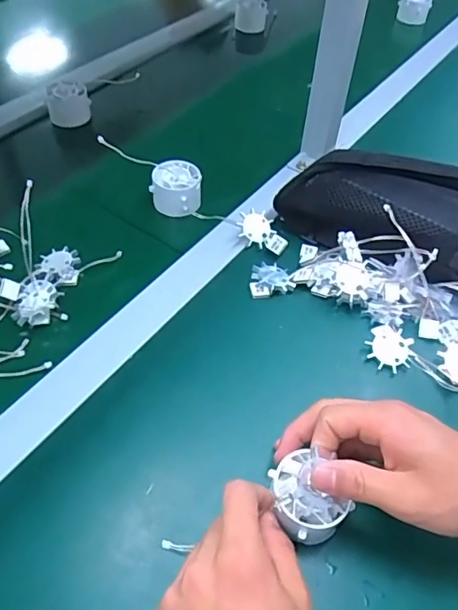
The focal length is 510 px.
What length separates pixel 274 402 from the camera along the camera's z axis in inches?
16.25

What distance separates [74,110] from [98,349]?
35.0 centimetres

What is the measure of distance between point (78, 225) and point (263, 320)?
0.209 m

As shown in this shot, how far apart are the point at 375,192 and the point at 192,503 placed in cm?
31.7

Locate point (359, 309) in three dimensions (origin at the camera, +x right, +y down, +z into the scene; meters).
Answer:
(0.116, 0.004, 0.456)

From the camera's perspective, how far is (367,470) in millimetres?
301

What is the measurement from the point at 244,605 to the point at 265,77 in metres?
0.876

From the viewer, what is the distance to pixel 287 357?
1.430ft

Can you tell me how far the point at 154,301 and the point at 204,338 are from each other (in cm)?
5.8

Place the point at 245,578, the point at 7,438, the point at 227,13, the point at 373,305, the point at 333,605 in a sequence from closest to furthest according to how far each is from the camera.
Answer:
the point at 245,578 → the point at 333,605 → the point at 7,438 → the point at 373,305 → the point at 227,13

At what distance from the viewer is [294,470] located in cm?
33.5

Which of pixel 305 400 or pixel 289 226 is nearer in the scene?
pixel 305 400

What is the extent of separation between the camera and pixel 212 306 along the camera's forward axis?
0.453 metres

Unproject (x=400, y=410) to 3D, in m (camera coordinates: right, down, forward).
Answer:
(0.103, 0.063, 0.307)

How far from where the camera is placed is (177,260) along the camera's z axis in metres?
0.488

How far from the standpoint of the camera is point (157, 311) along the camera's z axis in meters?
0.448

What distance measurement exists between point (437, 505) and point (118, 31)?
1.934 metres

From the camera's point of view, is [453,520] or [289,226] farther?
[289,226]

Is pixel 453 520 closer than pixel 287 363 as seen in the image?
Yes

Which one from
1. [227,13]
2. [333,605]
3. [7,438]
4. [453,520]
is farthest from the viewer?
[227,13]

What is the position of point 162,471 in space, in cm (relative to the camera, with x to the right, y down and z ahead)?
(-4.8, 11.9, 36.4)

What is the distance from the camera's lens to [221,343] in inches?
17.29

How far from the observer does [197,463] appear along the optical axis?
14.75 inches
